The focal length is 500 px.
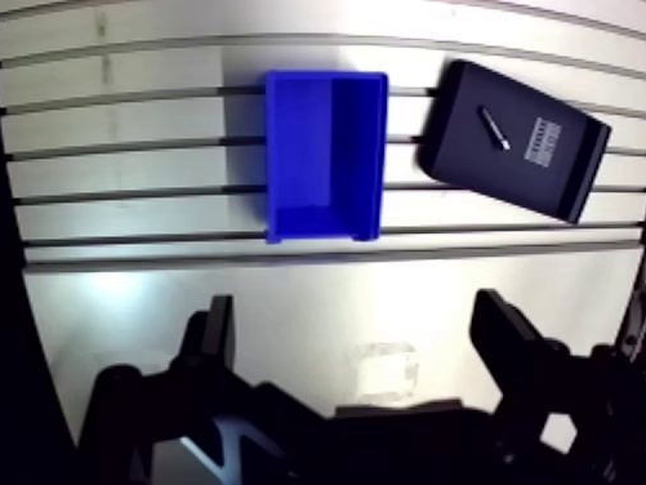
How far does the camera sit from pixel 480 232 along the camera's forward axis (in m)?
0.556

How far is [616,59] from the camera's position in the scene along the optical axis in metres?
0.493

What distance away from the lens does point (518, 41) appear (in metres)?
0.471

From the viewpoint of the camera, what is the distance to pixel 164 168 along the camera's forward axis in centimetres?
46.9

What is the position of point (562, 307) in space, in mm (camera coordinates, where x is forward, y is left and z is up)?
(607, -325, -85)

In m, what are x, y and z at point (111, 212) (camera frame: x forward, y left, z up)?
(0.477, 0.217, 0.032)

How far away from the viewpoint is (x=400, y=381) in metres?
0.605

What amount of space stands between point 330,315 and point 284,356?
0.075 m

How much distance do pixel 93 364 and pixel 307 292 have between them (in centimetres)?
27.0

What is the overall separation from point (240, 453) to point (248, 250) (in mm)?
423

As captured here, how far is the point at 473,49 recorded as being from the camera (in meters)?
0.475

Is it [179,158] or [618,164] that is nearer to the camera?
[179,158]

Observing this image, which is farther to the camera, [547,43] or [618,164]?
[618,164]

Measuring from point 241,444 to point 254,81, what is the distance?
0.405m

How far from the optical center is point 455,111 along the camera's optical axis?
0.486 meters

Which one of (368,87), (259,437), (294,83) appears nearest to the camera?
(259,437)

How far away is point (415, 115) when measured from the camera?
19.21 inches

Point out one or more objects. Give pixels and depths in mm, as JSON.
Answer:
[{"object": "shallow black tray", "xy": [449, 156], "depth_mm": 504}, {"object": "smooth plate", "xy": [279, 297], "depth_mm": 532}, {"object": "white label", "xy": [540, 139], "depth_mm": 512}, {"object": "aluminium table", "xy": [137, 168], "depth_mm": 464}]
